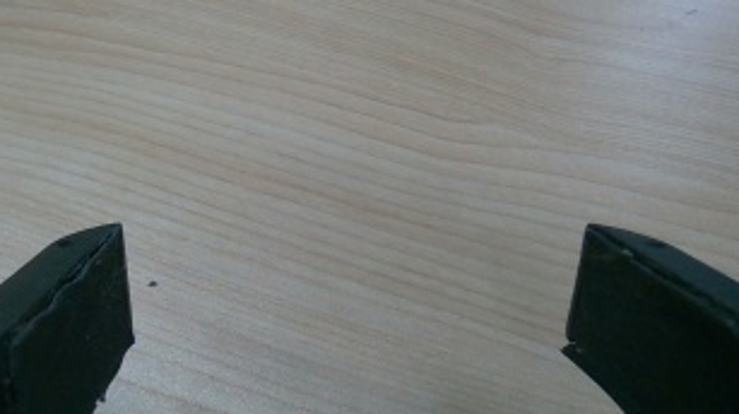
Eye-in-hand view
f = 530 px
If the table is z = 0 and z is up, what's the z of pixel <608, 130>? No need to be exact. 0 in
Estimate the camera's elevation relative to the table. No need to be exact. 5 in
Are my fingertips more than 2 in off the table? No
